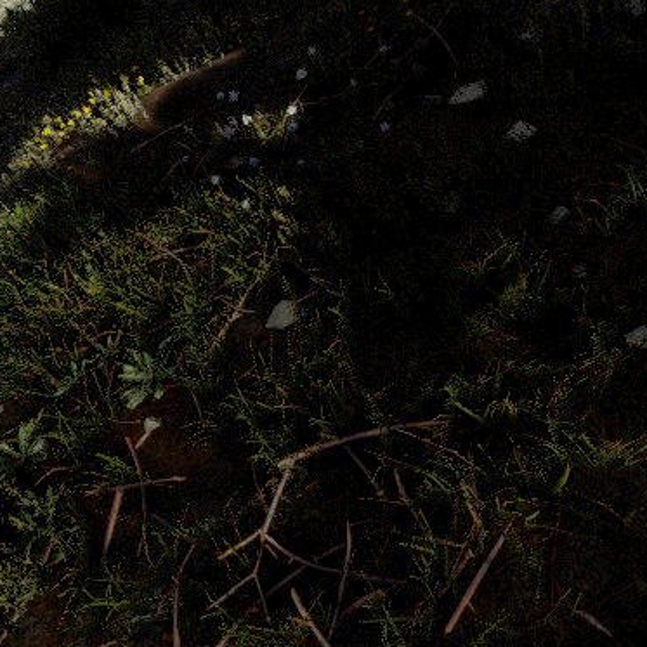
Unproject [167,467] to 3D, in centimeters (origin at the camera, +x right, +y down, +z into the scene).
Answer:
(-47, 43, 166)

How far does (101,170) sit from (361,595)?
253 centimetres

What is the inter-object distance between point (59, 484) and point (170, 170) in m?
1.46

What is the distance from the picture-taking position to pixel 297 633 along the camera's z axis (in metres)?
1.10

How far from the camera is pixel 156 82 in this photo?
336 cm

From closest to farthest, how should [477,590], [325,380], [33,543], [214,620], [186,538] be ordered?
[477,590] < [214,620] < [186,538] < [325,380] < [33,543]

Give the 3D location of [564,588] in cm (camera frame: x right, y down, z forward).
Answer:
(42, 46, 98)

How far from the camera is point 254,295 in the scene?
77.3 inches

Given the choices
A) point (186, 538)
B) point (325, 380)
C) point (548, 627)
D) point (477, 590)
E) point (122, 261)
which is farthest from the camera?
point (122, 261)

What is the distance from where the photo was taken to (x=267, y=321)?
1853 millimetres

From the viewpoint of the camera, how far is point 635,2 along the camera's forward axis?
1.92 meters

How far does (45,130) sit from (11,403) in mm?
1752

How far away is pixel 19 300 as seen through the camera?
1979mm

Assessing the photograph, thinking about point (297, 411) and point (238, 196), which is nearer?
point (297, 411)

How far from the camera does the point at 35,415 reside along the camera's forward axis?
2.13 meters

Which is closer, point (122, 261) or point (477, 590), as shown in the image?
point (477, 590)

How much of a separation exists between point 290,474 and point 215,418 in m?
0.46

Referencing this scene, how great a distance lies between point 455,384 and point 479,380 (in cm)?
12

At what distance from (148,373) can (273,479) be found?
0.76 m

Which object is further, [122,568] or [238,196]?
[238,196]

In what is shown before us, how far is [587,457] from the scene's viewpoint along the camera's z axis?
1.06 meters

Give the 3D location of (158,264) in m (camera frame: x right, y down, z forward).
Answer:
(-0.71, -0.26, 2.37)

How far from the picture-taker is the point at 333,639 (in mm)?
1103
